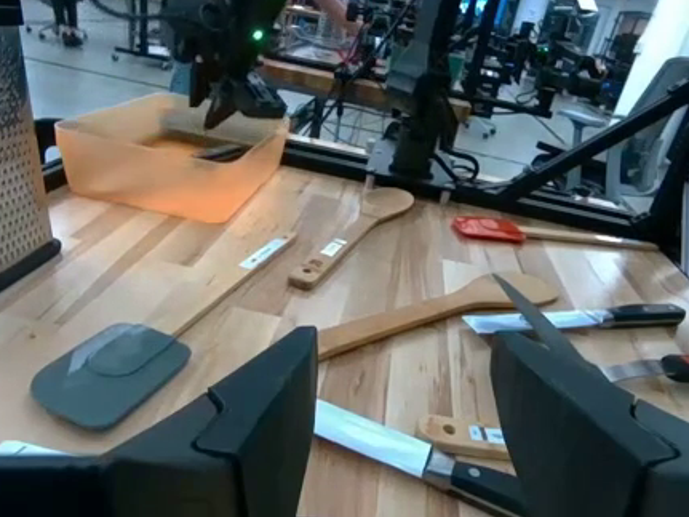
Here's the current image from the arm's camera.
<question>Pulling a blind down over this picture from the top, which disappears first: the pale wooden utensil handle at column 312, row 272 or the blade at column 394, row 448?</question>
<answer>the pale wooden utensil handle</answer>
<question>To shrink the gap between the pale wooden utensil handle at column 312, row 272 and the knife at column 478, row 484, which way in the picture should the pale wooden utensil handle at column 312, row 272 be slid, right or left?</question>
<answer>right</answer>
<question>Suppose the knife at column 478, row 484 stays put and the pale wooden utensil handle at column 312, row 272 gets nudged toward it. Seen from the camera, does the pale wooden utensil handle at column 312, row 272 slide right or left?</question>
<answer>right</answer>
